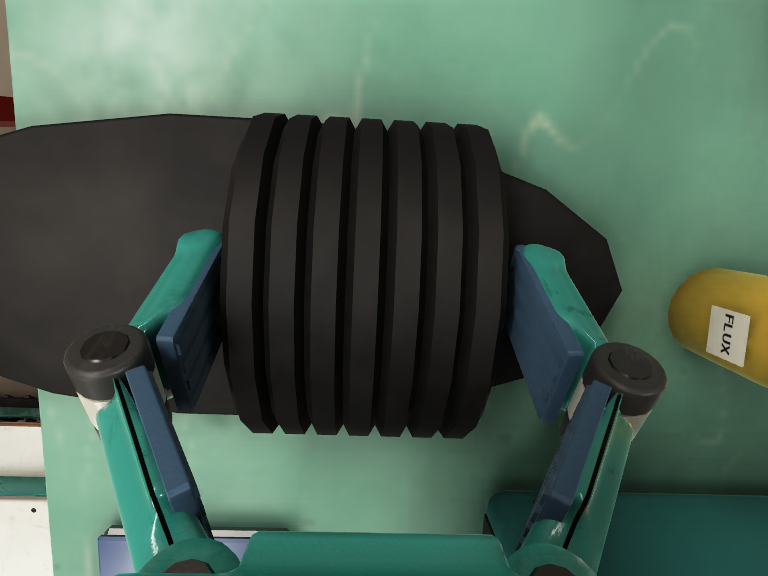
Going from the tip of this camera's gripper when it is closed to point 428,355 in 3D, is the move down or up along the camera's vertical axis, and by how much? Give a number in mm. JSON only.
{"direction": "down", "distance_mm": 18}

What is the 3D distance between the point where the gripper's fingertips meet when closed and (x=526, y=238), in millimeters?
56

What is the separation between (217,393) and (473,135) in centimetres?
11.7

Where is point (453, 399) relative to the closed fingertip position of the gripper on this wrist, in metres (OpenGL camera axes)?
(0.022, -0.032, 0.006)

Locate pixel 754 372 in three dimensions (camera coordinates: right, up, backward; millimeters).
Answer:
(112, -26, -144)

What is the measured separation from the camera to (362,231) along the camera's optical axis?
0.11 metres

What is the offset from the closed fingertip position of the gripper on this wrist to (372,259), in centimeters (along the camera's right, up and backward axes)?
(0.0, 0.6, 2.2)

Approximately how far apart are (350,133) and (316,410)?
77 millimetres

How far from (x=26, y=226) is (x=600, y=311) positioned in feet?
0.62

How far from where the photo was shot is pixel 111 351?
0.09 m

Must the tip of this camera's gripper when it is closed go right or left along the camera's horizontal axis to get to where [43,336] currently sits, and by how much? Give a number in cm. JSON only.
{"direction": "left", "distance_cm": 10.9}

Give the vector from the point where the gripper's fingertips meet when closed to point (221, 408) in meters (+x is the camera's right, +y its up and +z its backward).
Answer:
(-0.052, -0.042, -0.026)

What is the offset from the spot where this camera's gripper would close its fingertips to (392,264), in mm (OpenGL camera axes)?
(5, 5, 21)

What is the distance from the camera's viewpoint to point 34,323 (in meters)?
0.15

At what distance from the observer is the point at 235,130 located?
14.7cm

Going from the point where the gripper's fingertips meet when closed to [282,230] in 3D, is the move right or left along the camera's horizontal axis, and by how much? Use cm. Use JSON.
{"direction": "left", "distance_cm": 2.1}

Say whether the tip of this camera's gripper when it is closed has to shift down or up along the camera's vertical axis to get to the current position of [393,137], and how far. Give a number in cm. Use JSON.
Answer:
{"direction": "up", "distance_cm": 4.1}

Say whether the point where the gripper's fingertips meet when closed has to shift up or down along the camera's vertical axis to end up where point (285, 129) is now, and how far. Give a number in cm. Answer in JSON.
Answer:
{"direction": "up", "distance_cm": 4.2}

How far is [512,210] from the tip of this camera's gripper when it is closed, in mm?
54

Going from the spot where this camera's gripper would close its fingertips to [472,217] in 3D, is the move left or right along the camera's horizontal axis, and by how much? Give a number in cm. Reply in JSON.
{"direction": "right", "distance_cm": 2.5}
